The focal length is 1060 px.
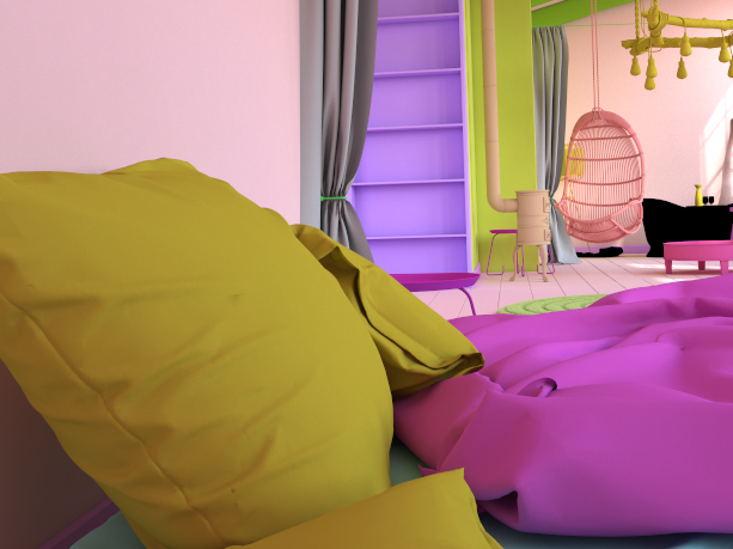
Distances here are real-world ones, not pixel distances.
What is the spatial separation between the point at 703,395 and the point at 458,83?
7.57m

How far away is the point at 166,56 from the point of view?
8.84ft

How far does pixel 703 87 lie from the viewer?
1392 cm

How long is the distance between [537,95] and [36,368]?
11474mm

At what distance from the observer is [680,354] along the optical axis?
2130mm

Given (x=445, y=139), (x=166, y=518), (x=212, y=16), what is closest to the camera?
(x=166, y=518)

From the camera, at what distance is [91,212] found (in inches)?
54.5

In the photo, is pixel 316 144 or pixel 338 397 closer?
pixel 338 397

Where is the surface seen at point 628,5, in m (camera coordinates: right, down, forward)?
(3.47, -3.57, 13.98)

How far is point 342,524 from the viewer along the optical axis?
3.94ft

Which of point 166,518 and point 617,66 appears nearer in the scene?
point 166,518

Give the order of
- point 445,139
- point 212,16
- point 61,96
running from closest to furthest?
1. point 61,96
2. point 212,16
3. point 445,139

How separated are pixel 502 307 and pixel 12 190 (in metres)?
5.67

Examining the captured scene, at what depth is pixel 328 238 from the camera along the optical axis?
6.73 ft

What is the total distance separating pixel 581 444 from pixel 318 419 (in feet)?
1.17

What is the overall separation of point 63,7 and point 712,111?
13031 millimetres

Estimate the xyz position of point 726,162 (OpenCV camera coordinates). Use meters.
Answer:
(4.71, -1.48, 13.95)

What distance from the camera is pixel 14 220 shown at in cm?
132

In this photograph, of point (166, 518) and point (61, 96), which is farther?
point (61, 96)

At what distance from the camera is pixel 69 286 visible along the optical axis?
1.33m

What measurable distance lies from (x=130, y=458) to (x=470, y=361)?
0.97 m

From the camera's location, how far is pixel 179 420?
4.44ft

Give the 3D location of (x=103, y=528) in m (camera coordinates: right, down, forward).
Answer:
(-0.41, 0.39, 1.66)
